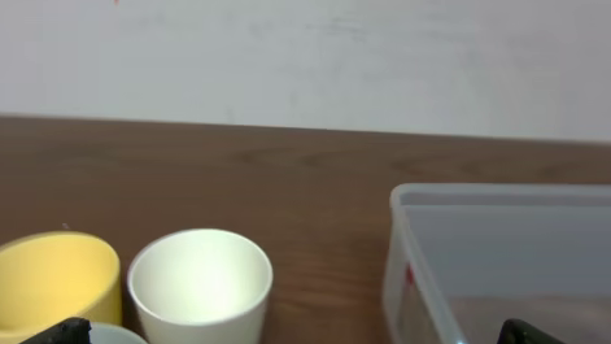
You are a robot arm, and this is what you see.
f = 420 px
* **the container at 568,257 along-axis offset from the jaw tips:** 0.205m
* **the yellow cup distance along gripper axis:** 0.136m
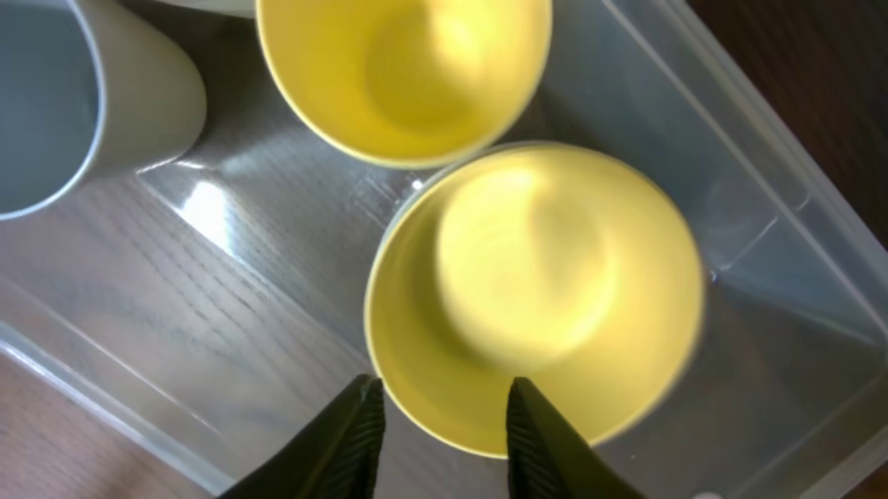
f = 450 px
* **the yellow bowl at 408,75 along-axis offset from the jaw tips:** 0.137m
